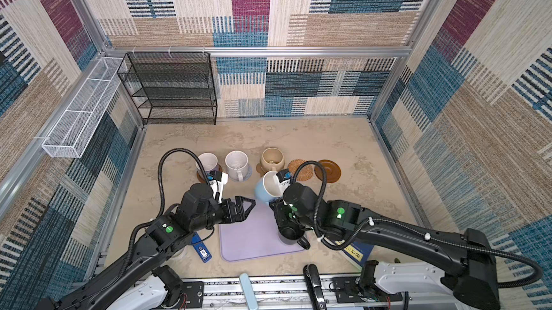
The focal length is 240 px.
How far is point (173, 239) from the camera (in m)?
0.521
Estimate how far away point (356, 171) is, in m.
1.042
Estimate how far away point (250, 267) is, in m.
0.802
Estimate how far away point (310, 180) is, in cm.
101.0
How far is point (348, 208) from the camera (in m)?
0.537
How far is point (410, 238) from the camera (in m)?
0.457
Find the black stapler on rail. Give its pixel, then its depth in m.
(310, 271), 0.743 m
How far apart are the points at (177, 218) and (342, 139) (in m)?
0.844
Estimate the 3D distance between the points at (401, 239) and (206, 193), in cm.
41.2
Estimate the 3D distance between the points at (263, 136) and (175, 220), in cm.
67.8
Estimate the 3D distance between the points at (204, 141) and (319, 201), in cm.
71.2
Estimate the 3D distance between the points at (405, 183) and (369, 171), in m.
0.163
